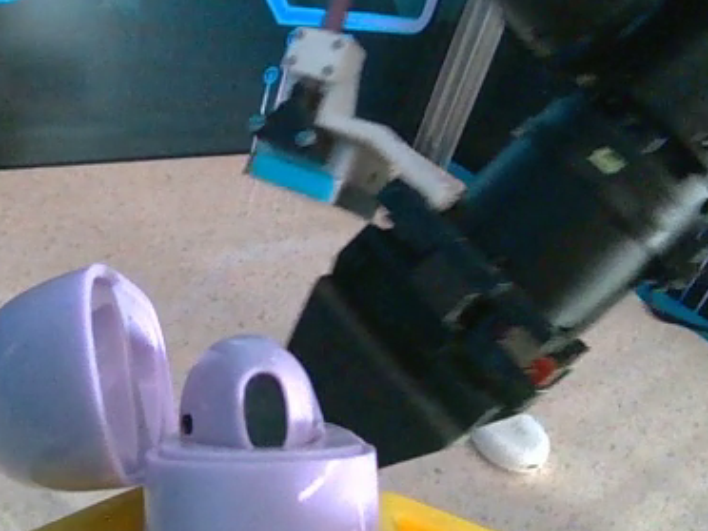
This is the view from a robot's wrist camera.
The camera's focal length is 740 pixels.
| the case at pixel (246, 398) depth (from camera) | 6.1 centimetres |
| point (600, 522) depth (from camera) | 46.8 centimetres |
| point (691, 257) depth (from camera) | 22.1 centimetres |
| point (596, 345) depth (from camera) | 65.6 centimetres |
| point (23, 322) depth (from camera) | 5.9 centimetres |
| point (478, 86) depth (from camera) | 92.8 centimetres |
